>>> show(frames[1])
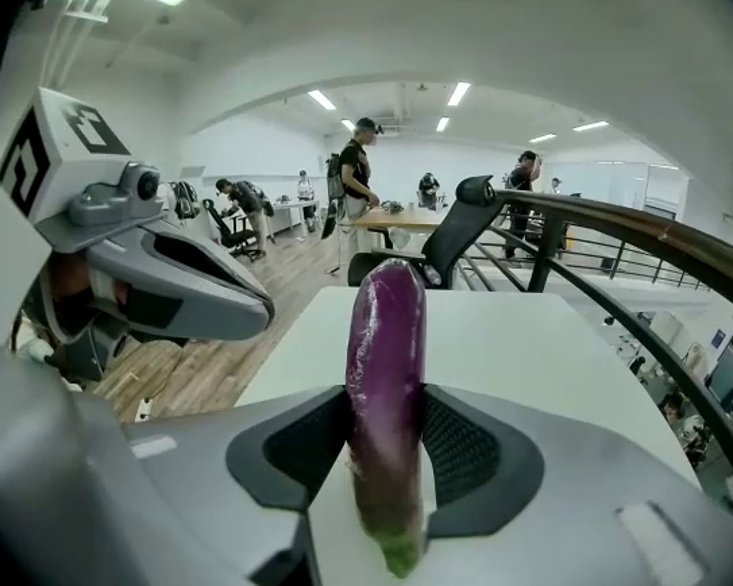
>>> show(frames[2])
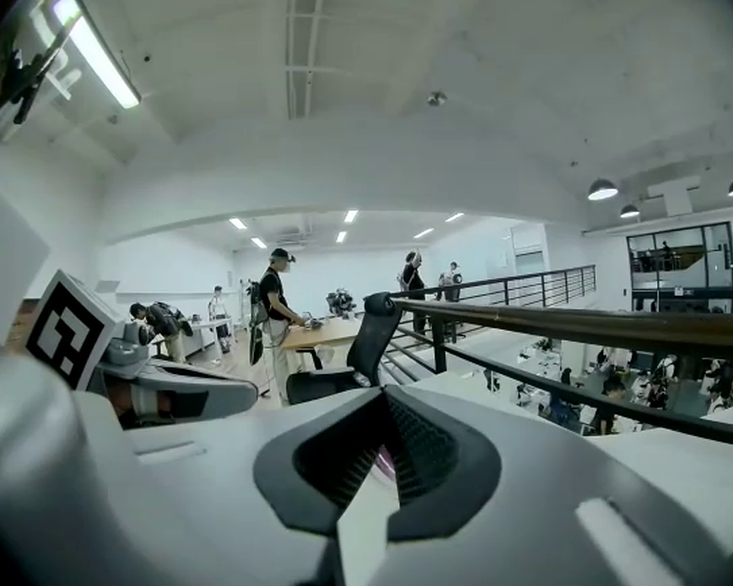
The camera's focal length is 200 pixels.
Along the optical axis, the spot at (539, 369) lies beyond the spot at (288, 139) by 1.55 m.
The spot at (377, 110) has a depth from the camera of 2.20 m.
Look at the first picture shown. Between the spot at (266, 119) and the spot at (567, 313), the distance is 5.36 m.
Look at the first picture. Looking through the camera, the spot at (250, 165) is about 3.35 m away.
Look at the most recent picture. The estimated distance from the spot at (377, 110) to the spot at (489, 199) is 2.23 m.
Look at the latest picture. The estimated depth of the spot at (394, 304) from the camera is 1.41 m.
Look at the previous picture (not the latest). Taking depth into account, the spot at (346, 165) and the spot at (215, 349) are 1.87 m apart.
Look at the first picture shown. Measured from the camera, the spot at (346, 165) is 1.62 m away.
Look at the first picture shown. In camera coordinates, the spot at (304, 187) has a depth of 4.67 m.
